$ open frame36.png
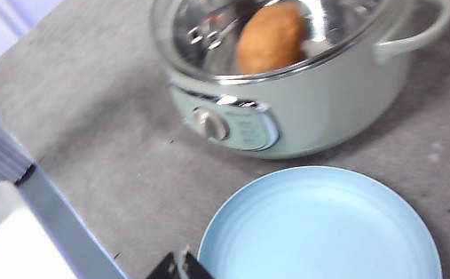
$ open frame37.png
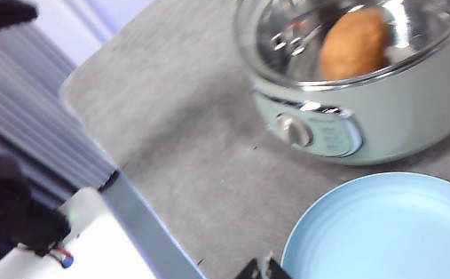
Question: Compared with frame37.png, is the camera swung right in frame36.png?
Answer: yes

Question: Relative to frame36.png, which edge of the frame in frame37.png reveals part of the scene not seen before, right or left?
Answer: left

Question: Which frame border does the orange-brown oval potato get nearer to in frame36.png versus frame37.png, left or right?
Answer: left

